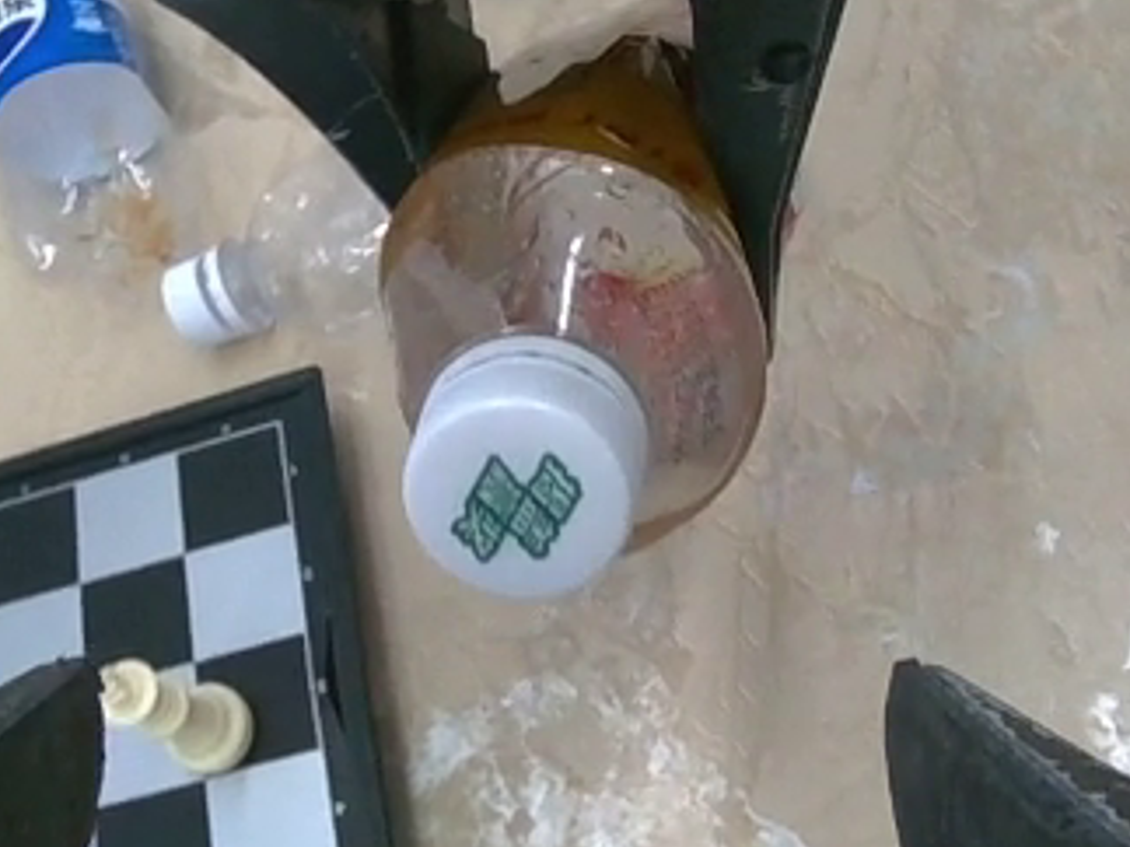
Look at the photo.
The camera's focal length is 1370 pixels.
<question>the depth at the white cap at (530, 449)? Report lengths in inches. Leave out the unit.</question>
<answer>6.5</answer>
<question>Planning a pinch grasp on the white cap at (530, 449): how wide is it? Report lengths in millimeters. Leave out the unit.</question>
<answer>28</answer>
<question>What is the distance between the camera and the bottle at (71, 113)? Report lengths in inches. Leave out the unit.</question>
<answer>18.3</answer>
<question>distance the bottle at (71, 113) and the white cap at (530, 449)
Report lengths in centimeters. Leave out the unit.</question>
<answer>36.3</answer>
